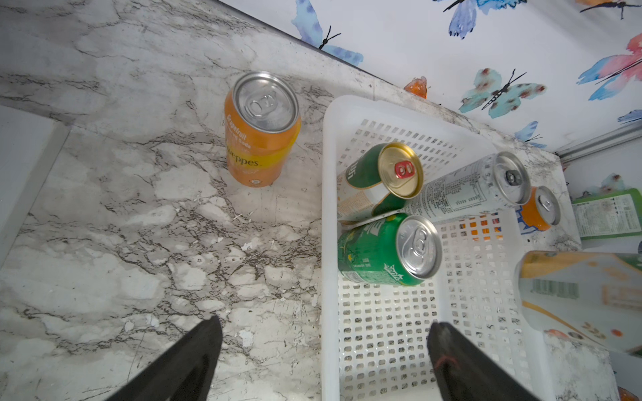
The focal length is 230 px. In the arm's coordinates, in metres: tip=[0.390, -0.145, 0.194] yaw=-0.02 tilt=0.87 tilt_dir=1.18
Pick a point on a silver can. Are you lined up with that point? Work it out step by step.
Silver can: at (475, 188)
Where the gripper would land, going straight down: (262, 303)
Gap right in the image: about 0.185 m
Gap up in the image: about 0.104 m
Image right, in the arm's axes = (cos(yaw), sin(yaw)) = (cos(-0.02), sin(-0.02)) = (1.000, -0.020)
Image up, in the arm's axes = (-sin(yaw), cos(yaw)) = (0.020, 1.000)
Move = gap right * image right + gap up * image up = 0.185 * (1.000, -0.020) + 0.104 * (0.020, 1.000) = (0.187, 0.100) m
New position = tip + move = (0.390, -0.145) + (0.187, 0.100) = (0.577, -0.045) m
Distance to move = sqrt(0.187^2 + 0.100^2) = 0.212 m
Lined up (within 0.02 m)? 0.212 >= 0.02, so no
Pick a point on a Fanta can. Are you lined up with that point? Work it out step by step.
Fanta can: at (540, 209)
Where the gripper would land, going straight down: (262, 303)
Gap right in the image: about 0.336 m
Gap up in the image: about 0.106 m
Image right, in the arm's axes = (cos(yaw), sin(yaw)) = (cos(-0.02), sin(-0.02)) = (1.000, -0.020)
Image up, in the arm's axes = (-sin(yaw), cos(yaw)) = (0.020, 1.000)
Move = gap right * image right + gap up * image up = 0.336 * (1.000, -0.020) + 0.106 * (0.020, 1.000) = (0.338, 0.099) m
New position = tip + move = (0.390, -0.145) + (0.338, 0.099) = (0.728, -0.046) m
Distance to move = sqrt(0.338^2 + 0.099^2) = 0.352 m
Lined up (within 0.02 m)? 0.352 >= 0.02, so no
